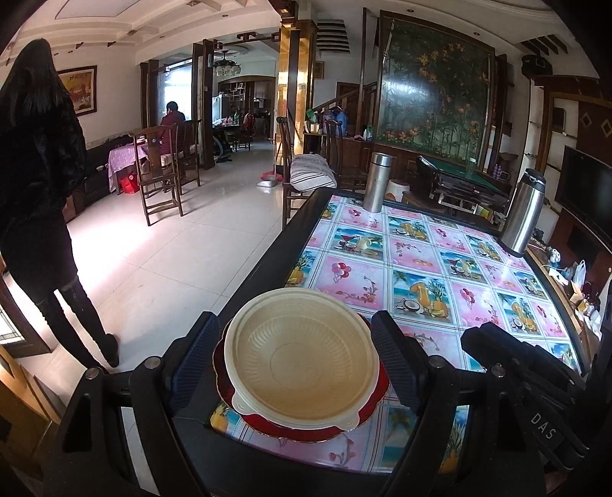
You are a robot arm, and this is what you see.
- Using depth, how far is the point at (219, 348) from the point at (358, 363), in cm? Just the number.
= 15.5
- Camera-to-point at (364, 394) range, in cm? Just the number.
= 17.4
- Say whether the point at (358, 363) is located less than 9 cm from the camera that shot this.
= nope
